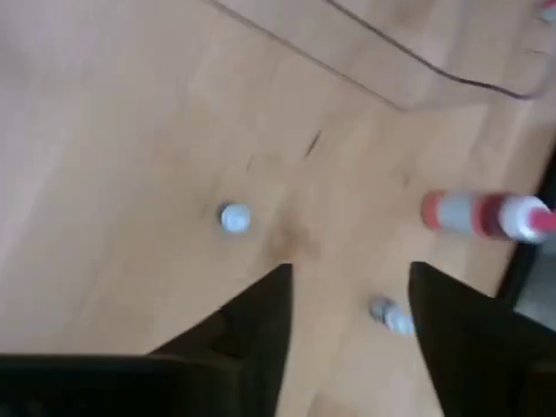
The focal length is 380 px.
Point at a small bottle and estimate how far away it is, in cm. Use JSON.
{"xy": [489, 214], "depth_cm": 24.6}
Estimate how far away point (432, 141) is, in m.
0.334
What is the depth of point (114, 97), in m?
0.236
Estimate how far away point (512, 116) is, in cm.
37.0
